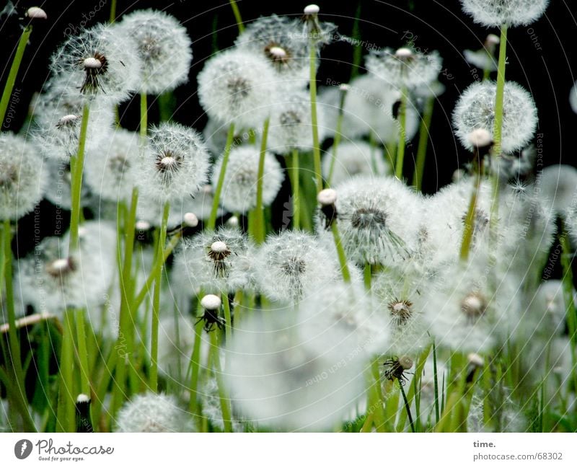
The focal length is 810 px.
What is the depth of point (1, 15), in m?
0.40
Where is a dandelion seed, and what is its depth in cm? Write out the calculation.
Position in the image: (99, 63)
Edges: (52, 57), (139, 69)
Span in the image = sqrt((139 - 52)**2 + (69 - 57)**2) = 88 px
True span ~ 4.3 cm
Depth = focal length * true span / span in the image = 810 * 4.3 / 88 = 39.6 cm
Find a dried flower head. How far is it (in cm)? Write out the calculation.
Position in the image: (376, 220)
Edges: (361, 177), (392, 265)
Span in the image = sqrt((392 - 361)**2 + (265 - 177)**2) = 93 px
True span ~ 4.5 cm
Depth = focal length * true span / span in the image = 810 * 4.5 / 93 = 39.2 cm
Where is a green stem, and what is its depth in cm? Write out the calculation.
Position in the image: (158, 300)
Edges: (152, 391), (166, 202)
Span in the image = sqrt((166 - 152)**2 + (391 - 202)**2) = 190 px
True span ~ 9.3 cm
Depth = focal length * true span / span in the image = 810 * 9.3 / 190 = 39.6 cm
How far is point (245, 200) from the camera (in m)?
0.41
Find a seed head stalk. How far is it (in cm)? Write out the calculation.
Position in the image: (314, 115)
Edges: (311, 40), (317, 192)
Span in the image = sqrt((317 - 311)**2 + (192 - 40)**2) = 152 px
True span ~ 7.7 cm
Depth = focal length * true span / span in the image = 810 * 7.7 / 152 = 41.0 cm
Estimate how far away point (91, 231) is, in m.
0.41
